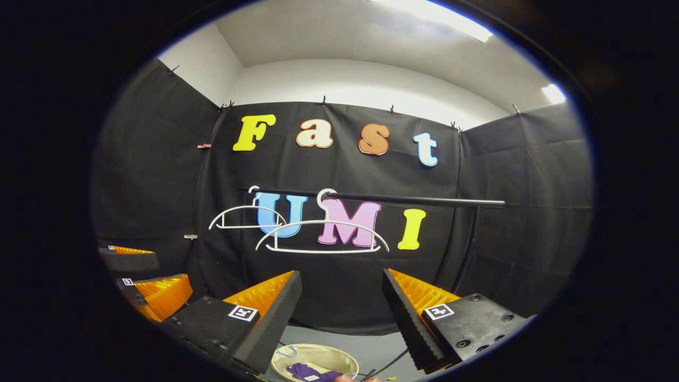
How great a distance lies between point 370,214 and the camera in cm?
97.2

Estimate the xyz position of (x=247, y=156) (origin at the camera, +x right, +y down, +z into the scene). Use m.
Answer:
(-0.605, -0.287, 0.958)

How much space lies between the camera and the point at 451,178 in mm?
1033

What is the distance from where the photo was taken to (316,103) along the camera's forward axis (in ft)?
3.35

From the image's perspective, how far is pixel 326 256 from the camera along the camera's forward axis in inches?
37.14

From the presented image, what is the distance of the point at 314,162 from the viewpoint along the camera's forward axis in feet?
3.23

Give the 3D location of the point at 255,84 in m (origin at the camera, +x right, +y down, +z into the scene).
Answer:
(-0.824, -1.219, 1.158)

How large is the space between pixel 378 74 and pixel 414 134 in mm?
919

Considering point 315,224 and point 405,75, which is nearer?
point 315,224

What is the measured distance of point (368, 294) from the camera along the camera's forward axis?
937 mm

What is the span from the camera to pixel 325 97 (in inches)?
41.73

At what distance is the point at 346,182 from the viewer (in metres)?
0.98

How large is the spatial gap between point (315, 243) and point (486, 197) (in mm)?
1147

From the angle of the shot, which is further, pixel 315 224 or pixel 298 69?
pixel 298 69

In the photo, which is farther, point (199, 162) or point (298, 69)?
point (298, 69)

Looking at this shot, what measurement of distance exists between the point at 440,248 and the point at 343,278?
69.7cm

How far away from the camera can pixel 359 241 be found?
0.95 m

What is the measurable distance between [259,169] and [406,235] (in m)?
1.03

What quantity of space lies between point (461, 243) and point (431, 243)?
24.0 centimetres

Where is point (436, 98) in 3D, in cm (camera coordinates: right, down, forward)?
(99.0, -112.5, 127.4)

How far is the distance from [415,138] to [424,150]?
11.9 centimetres
